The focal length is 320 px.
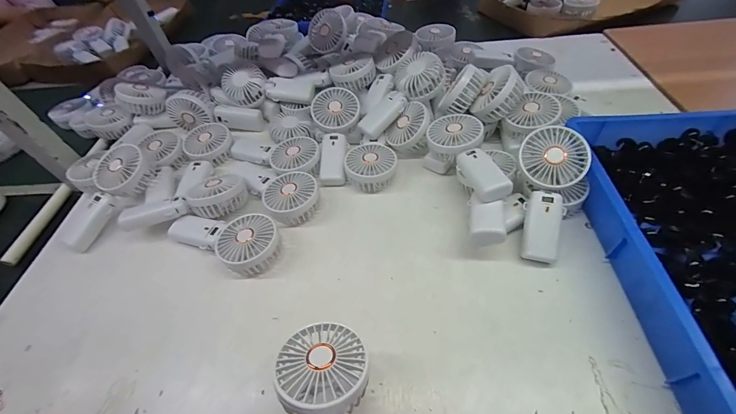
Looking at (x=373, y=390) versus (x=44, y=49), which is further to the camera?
(x=44, y=49)

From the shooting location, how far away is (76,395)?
1.269 ft

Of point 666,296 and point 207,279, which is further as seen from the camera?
point 207,279

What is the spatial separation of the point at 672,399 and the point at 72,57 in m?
1.684

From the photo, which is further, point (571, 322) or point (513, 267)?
point (513, 267)

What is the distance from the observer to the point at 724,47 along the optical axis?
2.754ft

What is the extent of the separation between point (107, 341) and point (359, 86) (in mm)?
564

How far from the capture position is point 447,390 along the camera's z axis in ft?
1.182

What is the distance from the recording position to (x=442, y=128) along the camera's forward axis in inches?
21.10

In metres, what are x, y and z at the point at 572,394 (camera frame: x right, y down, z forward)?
(0.219, 0.201, 0.347)

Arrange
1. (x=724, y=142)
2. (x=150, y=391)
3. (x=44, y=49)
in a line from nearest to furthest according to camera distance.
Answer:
(x=150, y=391) → (x=724, y=142) → (x=44, y=49)

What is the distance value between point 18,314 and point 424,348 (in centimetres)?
57.6

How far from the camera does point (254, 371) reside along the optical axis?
38.2 centimetres

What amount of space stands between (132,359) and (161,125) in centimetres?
51.2

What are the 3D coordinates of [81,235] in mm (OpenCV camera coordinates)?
(-460, 47, 521)

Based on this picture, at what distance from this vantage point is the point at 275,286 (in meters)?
0.453

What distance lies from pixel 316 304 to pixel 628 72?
833 mm

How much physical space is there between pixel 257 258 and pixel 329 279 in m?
0.102

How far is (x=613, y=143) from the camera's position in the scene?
20.73 inches

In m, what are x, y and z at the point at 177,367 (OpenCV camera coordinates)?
(-0.231, 0.195, 0.394)

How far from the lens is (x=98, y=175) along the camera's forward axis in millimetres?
547

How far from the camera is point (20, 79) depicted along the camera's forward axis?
103.4 cm

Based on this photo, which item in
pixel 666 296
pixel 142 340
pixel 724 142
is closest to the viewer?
pixel 666 296
